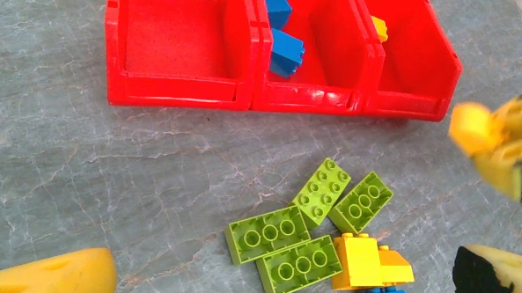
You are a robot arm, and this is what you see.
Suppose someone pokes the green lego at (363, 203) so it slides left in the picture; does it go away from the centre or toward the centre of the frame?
Toward the centre

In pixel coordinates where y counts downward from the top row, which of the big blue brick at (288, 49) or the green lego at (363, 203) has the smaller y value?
The big blue brick

